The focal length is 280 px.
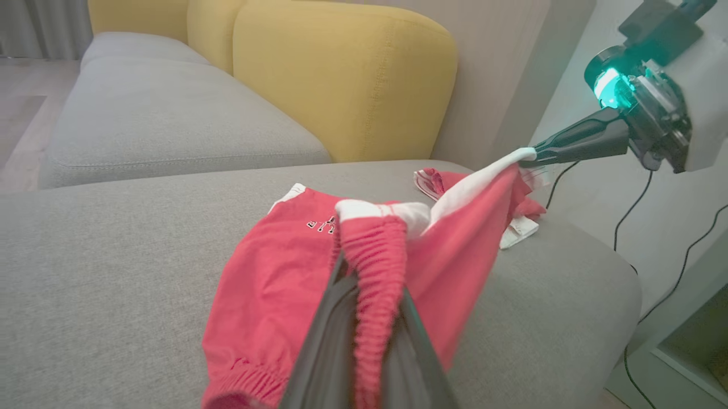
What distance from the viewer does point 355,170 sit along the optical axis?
519 millimetres

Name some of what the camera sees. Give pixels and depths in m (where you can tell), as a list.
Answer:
- open pale shelf [679,356]
- gathered elastic waistband [372,255]: 0.076 m

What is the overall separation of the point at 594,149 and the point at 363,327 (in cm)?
25.4

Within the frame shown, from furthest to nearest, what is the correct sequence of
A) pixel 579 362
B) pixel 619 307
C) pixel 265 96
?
pixel 265 96 → pixel 619 307 → pixel 579 362

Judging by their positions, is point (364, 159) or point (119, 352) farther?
point (364, 159)

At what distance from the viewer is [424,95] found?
0.721 m

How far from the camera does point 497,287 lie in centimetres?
32.4

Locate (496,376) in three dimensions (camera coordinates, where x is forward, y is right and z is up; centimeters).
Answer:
(23.9, 11.5, -14.0)

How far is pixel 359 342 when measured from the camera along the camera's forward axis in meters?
0.066

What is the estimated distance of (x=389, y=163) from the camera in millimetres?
601

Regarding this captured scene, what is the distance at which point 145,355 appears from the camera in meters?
0.179

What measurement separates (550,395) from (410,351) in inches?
10.83

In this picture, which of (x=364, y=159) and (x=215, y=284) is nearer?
(x=215, y=284)

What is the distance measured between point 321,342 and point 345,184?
0.395 m

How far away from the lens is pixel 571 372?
0.880 feet

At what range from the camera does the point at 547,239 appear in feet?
1.491

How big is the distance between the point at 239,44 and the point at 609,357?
159.2 centimetres

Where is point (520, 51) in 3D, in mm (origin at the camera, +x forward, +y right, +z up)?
(661, 381, 403)
